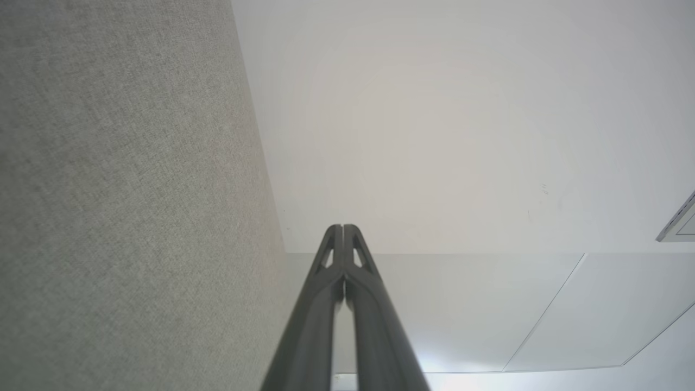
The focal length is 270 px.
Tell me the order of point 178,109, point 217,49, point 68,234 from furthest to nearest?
1. point 217,49
2. point 178,109
3. point 68,234

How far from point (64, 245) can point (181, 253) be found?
8.4 cm

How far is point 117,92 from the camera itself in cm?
14.5

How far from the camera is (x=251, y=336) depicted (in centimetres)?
34.0

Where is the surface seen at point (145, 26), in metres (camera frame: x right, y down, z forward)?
(-0.133, -0.119, 0.166)

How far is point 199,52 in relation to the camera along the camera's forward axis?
238 mm

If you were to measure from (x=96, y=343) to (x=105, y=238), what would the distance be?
0.056 metres

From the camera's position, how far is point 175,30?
19.9 centimetres

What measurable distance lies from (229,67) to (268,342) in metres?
0.396

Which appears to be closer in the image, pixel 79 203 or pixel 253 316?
pixel 79 203

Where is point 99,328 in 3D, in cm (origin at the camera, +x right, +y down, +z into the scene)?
(-13.3, 6.5, 13.5)

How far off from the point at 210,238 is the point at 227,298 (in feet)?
0.238

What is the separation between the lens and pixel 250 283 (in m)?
0.349

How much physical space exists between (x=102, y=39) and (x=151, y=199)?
0.307ft

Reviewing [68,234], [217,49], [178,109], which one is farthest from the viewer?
[217,49]

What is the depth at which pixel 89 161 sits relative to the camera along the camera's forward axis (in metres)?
0.130

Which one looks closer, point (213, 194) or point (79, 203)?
point (79, 203)

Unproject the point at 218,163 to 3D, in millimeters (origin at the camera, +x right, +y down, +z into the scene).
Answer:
(-132, -45, 269)

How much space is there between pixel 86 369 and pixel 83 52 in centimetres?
16.2

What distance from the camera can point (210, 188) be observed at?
0.820 ft

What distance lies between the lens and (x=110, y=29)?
0.459 feet

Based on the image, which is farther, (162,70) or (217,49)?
(217,49)

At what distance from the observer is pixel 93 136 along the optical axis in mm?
132
